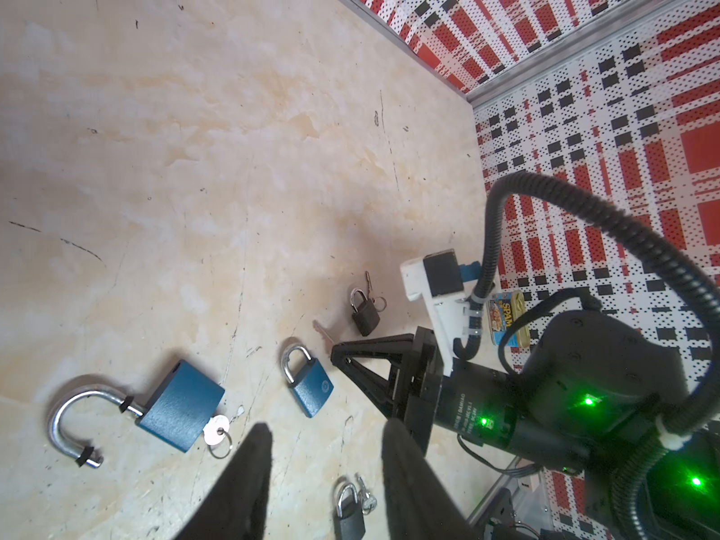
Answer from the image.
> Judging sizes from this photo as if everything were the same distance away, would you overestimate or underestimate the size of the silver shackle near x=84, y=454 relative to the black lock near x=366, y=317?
Overestimate.
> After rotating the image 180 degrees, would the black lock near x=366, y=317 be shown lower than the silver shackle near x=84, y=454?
Yes.
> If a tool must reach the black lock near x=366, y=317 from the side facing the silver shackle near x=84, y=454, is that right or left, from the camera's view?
Left.
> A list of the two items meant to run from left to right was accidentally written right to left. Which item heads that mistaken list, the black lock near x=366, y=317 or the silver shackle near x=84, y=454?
The black lock.
